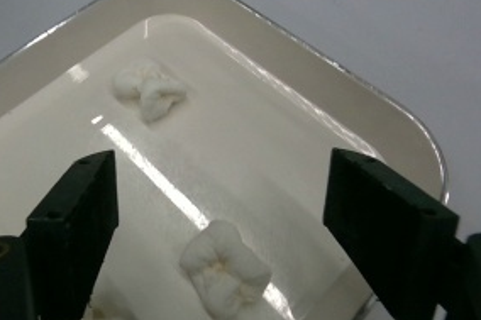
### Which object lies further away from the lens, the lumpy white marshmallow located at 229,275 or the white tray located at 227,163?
the white tray

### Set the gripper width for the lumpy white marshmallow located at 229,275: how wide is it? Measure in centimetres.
2.4 cm

